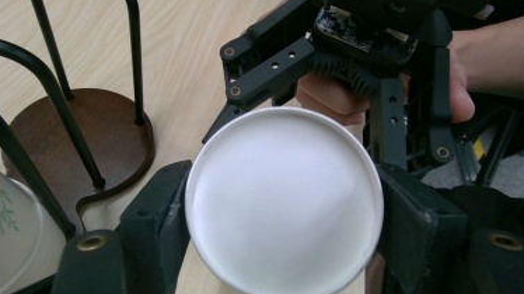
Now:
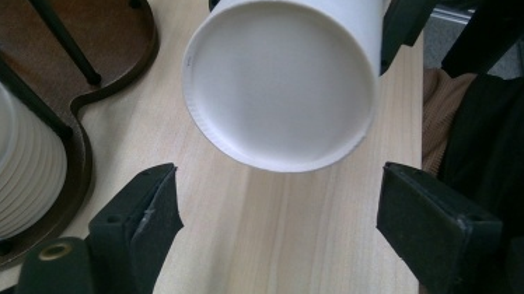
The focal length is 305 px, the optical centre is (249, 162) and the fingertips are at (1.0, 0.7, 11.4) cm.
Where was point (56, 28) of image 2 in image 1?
[76, 139]
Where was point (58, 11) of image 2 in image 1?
[79, 124]
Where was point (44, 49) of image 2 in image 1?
[59, 155]
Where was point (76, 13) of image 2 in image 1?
[90, 126]
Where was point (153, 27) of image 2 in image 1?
[152, 140]
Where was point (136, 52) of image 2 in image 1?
[137, 161]
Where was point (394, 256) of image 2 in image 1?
out of view
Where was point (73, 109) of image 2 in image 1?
[77, 208]
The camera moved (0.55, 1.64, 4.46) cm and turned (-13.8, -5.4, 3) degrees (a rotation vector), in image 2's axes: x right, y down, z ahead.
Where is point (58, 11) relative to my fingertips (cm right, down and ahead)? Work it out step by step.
In image 1: (79, 124)
Lens distortion: small
Corrected for the turn = (79, 124) rotated by (13.8, 5.4, -3) degrees = (103, 58)
Disparity in y = 58 - 11 = 47 px
Pixels from centre = 58 - 162 = -104 px
Depth = (focal length × move down - pixels from centre × move ahead) / disparity = (305 × 1.64 - (-104) × 4.46) / 47 = (500.2 - (-463.84)) / 47 = 964.04 / 47 = 20.5 cm
Right of the camera ≈ -13.0 cm
Down from the camera ≈ -10.3 cm
From the fingertips = (right, down, depth) - fingertips = (-13.0, -10.3, 20.5) - (1.0, 0.7, 11.4) = (-14.0, -11.0, 9.1) cm
Is that point where the fingertips would close? no
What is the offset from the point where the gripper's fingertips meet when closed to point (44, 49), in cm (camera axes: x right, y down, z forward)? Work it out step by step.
In image 1: (59, 155)
Lens distortion: small
Corrected for the turn = (59, 155) rotated by (13.8, 5.4, -3) degrees = (90, 91)
Disparity in x = 90 - 44 = 46 px
Pixels from centre = 90 - 249 = -159 px
Depth = (focal length × move right - pixels from centre × move ahead) / disparity = (305 × 0.55 - (-159) × 4.46) / 46 = (167.75 - (-709.14)) / 46 = 876.89 / 46 = 19.1 cm
Right of the camera ≈ -13.0 cm
Down from the camera ≈ -7.2 cm
From the fingertips = (right, down, depth) - fingertips = (-13.0, -7.2, 19.1) - (1.0, 0.7, 11.4) = (-14.0, -7.9, 7.7) cm
Is that point where the fingertips would close? no
